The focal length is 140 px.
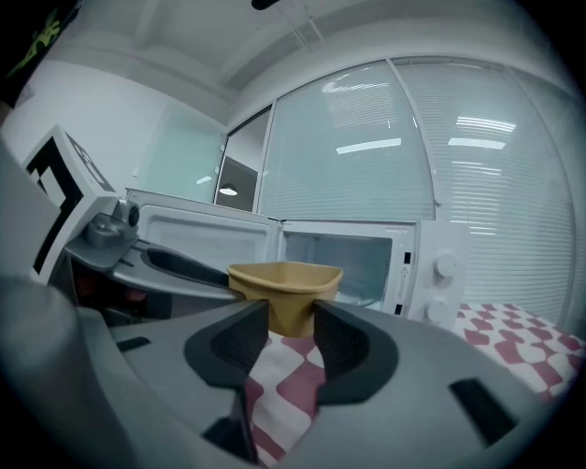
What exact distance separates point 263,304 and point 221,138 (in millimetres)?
2378

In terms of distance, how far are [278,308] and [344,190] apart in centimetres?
72.4

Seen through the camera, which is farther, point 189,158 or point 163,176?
point 189,158

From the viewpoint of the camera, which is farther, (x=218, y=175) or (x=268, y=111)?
(x=218, y=175)

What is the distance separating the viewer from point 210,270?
0.467 ft

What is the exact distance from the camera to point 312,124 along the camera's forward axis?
0.86 metres

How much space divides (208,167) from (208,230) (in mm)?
1870

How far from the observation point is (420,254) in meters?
0.20

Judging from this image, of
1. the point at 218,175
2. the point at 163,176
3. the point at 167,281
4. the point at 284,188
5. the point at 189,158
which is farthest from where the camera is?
the point at 218,175

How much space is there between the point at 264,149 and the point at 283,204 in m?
0.60

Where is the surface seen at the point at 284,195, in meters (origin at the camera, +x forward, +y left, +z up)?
(0.939, 0.057, 0.264)

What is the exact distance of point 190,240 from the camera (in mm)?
242

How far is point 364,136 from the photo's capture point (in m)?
0.65

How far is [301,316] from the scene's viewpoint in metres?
0.12

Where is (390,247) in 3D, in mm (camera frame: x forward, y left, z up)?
(267, -206, -27)

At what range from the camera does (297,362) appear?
193mm

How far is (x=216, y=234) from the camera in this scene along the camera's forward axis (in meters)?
0.28

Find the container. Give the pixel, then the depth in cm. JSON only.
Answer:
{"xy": [286, 278], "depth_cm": 23.5}
